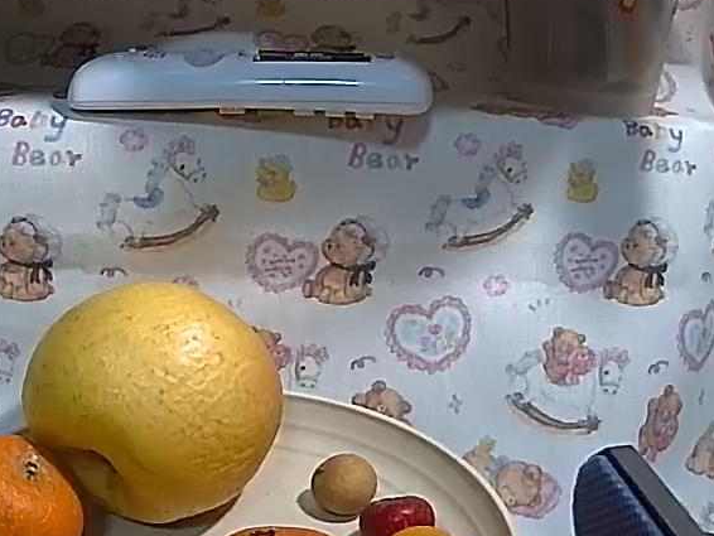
> If the camera pans left, will the bear-print cloth @ (x=539, y=289) drift toward the middle of the frame?
no
> If the goal is to get the white remote nearer the photo's vertical midline, should I tap its right or left side?
left
> Pushing the bear-print cloth @ (x=539, y=289) rightward: does that bring it nearer the image centre?
no
